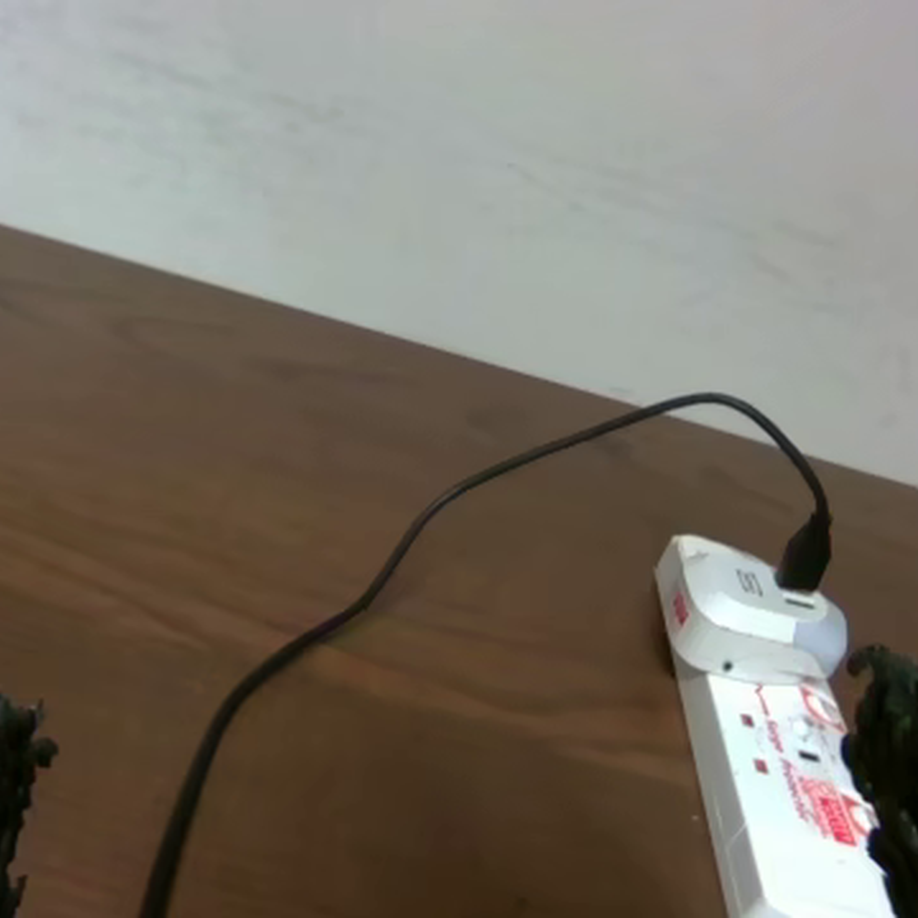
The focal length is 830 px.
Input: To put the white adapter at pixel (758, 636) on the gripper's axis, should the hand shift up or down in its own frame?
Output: down
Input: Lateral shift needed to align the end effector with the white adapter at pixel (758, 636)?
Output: 13.5 cm right
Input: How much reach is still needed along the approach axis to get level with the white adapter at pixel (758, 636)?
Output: roughly 19.8 cm
